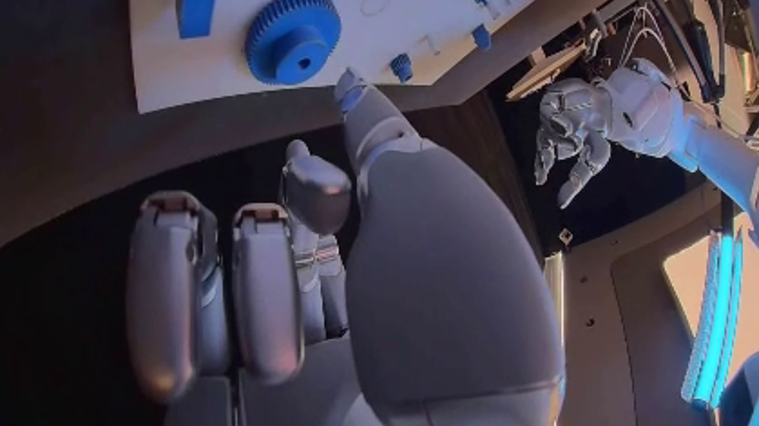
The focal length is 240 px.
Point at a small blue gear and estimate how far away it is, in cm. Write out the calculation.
Pixel: (292, 38)
Edge pixels: (254, 75), (330, 0)
Size in pixels = sqrt((330 - 254)^2 + (75 - 0)^2) = 107 px
Real size ≈ 5.8 cm
Distance from the camera = focal length * real size / size in pixels = 240 * 5.8 / 107 = 13.0 cm
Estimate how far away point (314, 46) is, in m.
0.13
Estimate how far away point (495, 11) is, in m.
0.21
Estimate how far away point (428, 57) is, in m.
0.28
